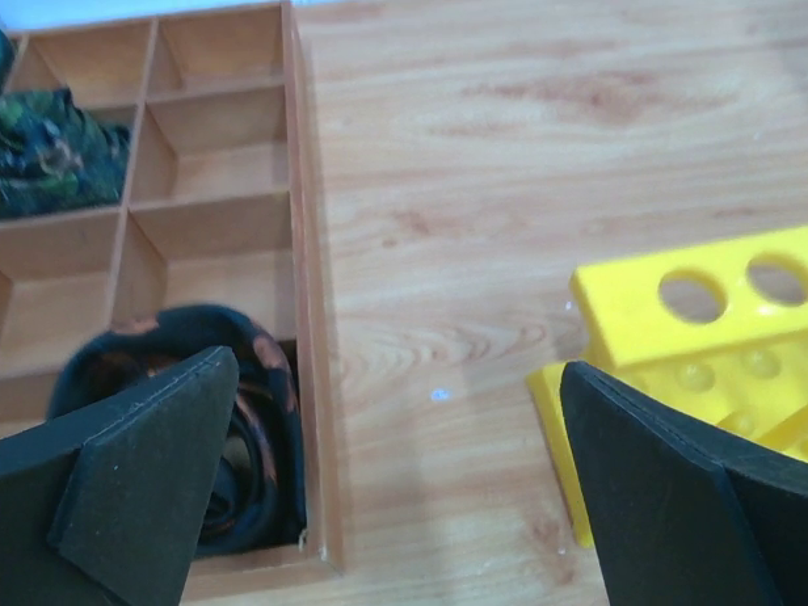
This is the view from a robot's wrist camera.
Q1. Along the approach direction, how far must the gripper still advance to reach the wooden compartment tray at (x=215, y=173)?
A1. 20.0 cm

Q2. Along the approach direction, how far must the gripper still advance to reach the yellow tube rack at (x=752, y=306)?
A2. 3.6 cm

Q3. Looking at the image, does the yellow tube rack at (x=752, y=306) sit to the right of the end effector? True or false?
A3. True

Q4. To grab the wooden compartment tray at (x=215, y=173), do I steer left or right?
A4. Left

